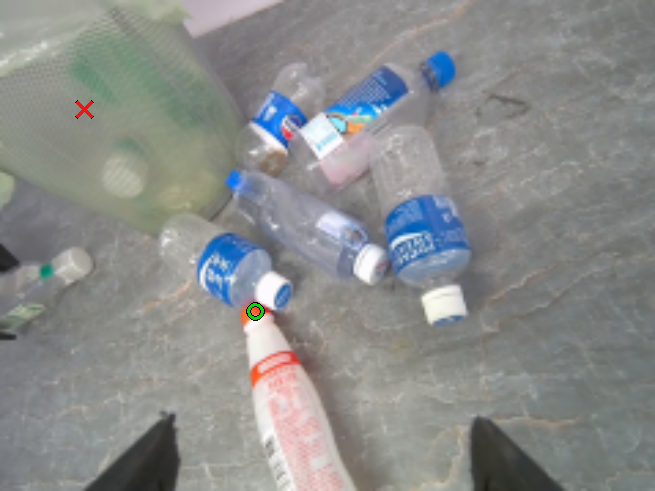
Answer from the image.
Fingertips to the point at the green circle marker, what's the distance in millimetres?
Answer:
247
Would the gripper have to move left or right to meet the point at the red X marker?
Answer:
left
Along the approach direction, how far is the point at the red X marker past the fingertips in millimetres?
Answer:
237
